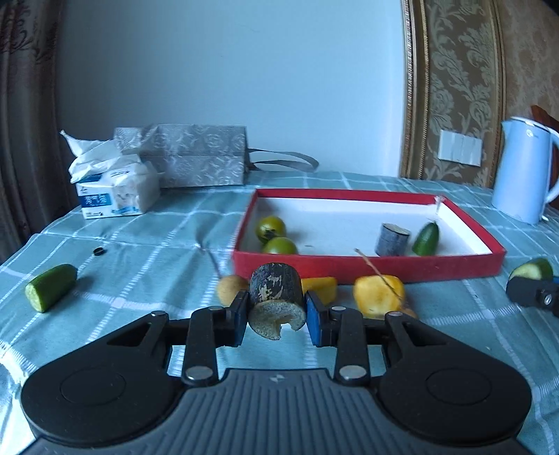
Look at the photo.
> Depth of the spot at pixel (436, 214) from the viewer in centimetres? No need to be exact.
39 cm.
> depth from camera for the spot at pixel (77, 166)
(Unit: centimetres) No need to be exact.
35 cm.
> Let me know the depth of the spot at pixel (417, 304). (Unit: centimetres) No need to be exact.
21 cm.
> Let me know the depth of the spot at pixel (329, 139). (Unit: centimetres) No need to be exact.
74 cm.
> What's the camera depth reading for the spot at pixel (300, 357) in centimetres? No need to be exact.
17 cm.
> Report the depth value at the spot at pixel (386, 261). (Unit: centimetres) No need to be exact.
22 cm.
